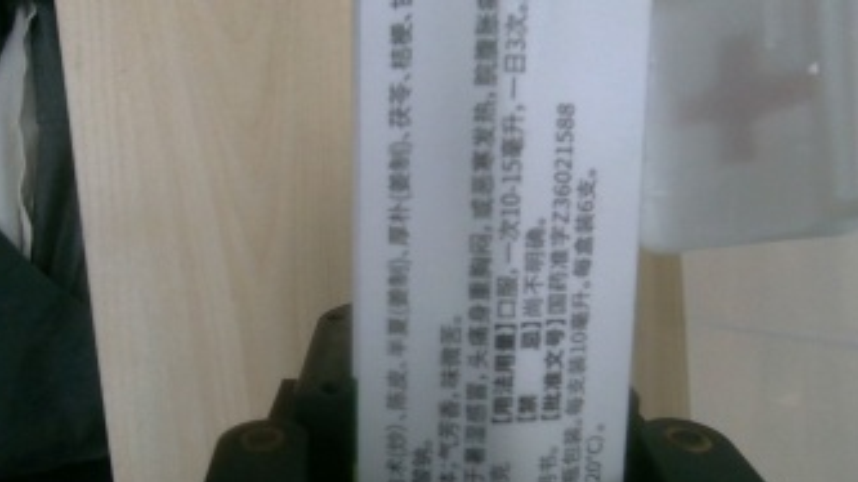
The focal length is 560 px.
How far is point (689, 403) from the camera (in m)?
0.211
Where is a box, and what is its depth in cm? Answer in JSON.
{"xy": [501, 310], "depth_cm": 6.2}
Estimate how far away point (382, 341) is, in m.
0.063
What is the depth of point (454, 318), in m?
0.062
